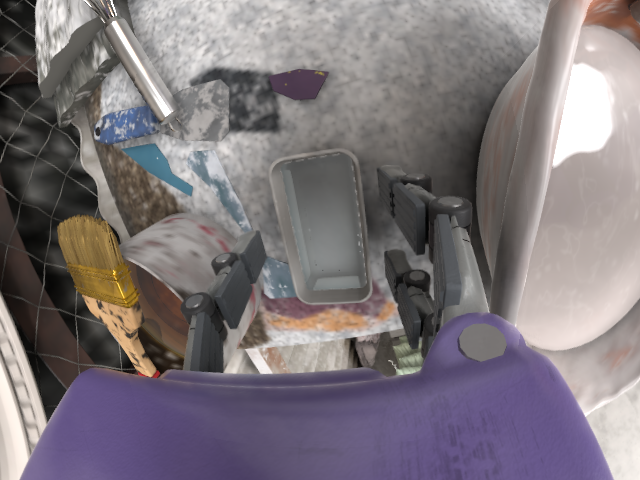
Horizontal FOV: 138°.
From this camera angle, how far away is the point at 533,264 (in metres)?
0.119

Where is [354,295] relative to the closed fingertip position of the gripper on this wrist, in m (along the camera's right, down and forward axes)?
(0.024, 0.034, 0.037)

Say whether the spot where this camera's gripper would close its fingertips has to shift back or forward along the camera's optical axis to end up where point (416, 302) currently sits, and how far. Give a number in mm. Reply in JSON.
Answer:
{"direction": "back", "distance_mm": 29}

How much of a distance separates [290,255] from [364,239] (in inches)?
1.97

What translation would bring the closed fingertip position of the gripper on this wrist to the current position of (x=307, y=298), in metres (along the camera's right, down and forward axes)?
(-0.010, 0.037, 0.042)

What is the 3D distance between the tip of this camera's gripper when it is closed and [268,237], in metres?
0.081

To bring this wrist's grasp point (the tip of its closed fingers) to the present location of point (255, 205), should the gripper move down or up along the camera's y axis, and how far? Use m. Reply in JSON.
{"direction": "up", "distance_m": 0.033}

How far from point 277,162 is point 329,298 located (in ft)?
0.327

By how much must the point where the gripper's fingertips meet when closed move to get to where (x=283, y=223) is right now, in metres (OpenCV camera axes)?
(-0.024, -0.016, 0.020)

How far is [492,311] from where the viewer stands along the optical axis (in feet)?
0.256

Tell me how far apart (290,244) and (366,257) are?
51 mm

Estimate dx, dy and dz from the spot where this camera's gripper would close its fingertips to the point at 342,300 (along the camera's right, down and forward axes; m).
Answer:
(0.015, 0.037, 0.035)

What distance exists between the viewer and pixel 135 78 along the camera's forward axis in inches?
5.58

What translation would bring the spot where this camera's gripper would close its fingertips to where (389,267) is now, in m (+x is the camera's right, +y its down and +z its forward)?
(0.040, 0.011, 0.005)

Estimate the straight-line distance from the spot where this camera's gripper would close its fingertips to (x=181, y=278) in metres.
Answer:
0.090

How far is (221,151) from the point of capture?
0.191 metres

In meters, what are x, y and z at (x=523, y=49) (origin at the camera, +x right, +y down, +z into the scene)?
(0.151, -0.141, 0.118)

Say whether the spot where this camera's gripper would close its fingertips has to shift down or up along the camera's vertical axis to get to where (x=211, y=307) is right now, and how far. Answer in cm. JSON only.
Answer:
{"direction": "down", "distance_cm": 2.3}

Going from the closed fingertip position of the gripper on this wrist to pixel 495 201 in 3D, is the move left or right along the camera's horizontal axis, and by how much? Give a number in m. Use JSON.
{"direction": "right", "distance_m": 0.083}

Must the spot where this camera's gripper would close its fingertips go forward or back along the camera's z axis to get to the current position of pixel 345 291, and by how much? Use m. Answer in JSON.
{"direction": "forward", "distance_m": 0.043}
